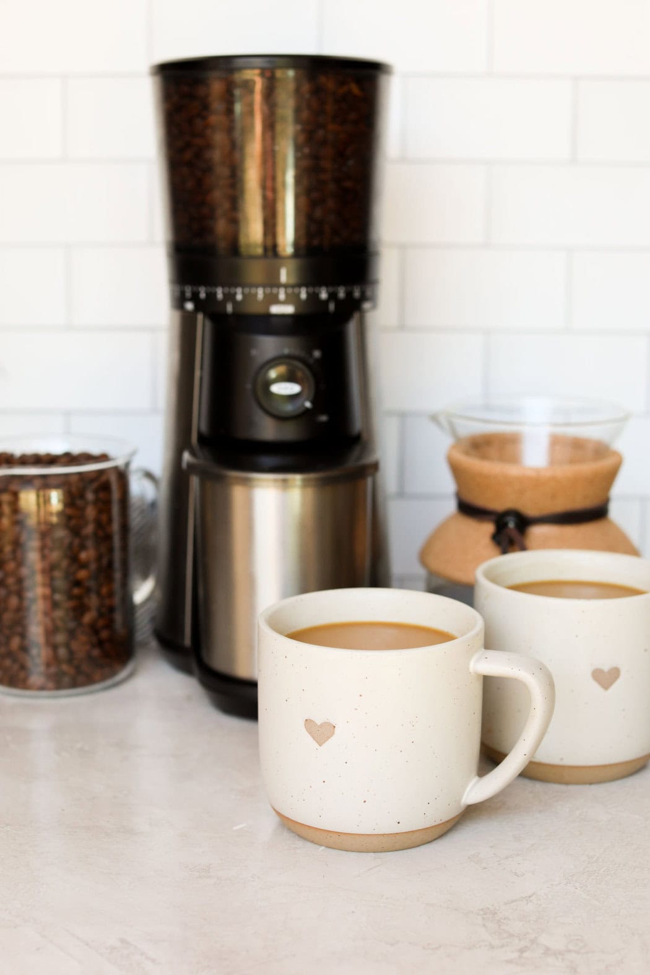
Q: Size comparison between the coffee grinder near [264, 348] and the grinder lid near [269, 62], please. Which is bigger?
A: the coffee grinder
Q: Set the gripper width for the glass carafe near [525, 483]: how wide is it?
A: 13.7 centimetres
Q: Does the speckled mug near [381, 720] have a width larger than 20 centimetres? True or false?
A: false
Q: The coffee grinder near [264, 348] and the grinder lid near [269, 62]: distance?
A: 16.2 centimetres
